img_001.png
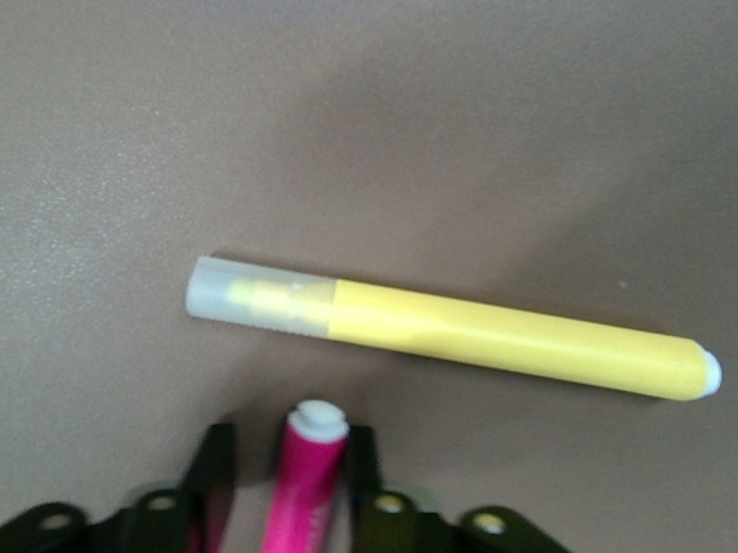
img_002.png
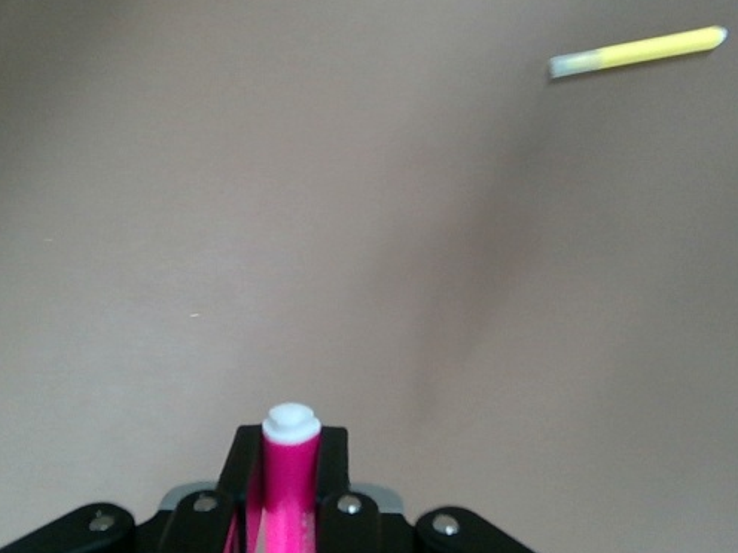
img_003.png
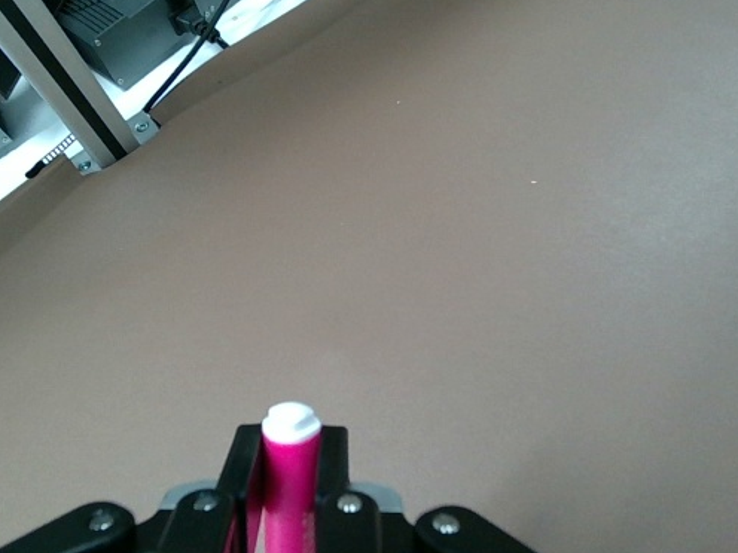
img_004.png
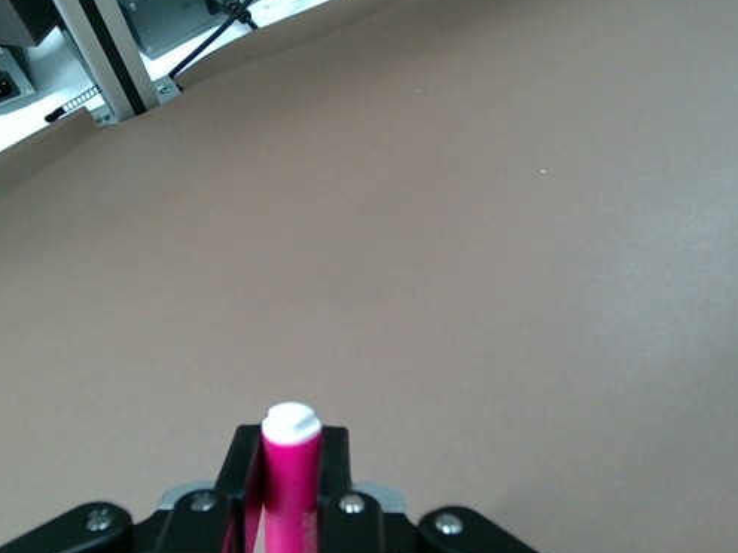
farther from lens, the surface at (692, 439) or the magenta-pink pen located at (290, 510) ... surface at (692, 439)
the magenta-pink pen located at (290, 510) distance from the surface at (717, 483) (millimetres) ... 255
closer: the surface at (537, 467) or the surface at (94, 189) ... surface at (537, 467)
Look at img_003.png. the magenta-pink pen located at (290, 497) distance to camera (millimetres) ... 145
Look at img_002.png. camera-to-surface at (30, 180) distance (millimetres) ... 440
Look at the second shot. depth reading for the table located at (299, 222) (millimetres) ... 459
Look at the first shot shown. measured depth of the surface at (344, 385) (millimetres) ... 157
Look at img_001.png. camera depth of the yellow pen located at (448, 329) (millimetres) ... 148
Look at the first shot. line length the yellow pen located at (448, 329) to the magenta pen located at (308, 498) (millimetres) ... 57
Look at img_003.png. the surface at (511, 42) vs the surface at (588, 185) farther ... surface at (511, 42)
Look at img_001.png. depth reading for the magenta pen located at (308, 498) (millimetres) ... 151
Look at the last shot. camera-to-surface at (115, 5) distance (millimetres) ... 409
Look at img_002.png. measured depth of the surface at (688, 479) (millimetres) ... 507
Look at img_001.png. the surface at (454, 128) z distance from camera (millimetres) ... 145
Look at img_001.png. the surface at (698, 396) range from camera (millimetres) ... 152
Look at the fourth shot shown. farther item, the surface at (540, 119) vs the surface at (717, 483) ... surface at (540, 119)
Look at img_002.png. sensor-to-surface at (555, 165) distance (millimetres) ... 466
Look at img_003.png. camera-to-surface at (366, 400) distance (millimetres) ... 363
